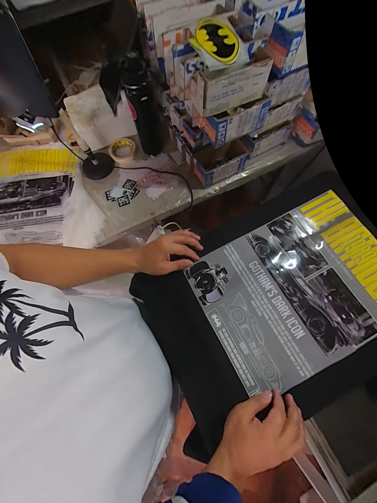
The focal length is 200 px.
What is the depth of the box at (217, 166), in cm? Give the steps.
Edges: (193, 172), (245, 148)
True size ≈ 18.4 cm
Size in the image = sqrt((245 - 193)^2 + (172 - 148)^2) = 57 px
Distance from the camera = focal length * true size / size in the image = 200 * 18.4 / 57 = 64.6 cm
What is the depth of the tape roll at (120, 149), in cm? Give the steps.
Edges: (108, 150), (135, 150)
True size ≈ 9.9 cm
Size in the image = 135 - 108 = 27 px
Distance from the camera = focal length * true size / size in the image = 200 * 9.9 / 27 = 73.3 cm
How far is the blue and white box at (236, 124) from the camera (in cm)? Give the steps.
Edges: (193, 123), (270, 98)
True size ≈ 20.1 cm
Size in the image = sqrt((270 - 193)^2 + (123 - 98)^2) = 81 px
Distance from the camera = focal length * true size / size in the image = 200 * 20.1 / 81 = 49.6 cm
